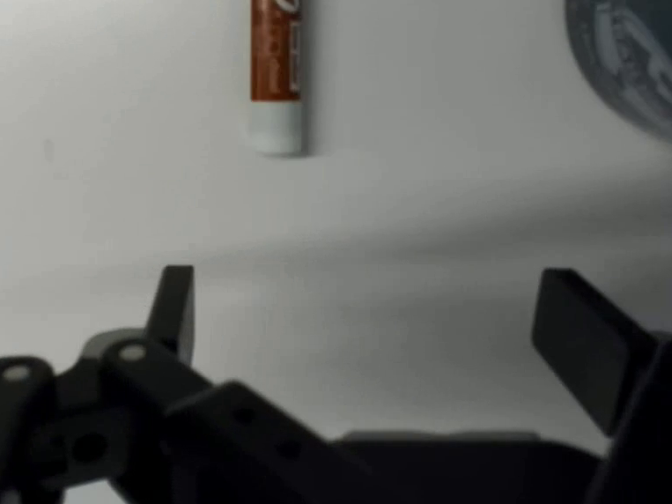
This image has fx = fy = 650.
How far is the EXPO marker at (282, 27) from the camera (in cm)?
20.8
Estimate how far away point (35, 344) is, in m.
0.260
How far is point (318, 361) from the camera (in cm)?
24.7
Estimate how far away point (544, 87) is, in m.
0.211
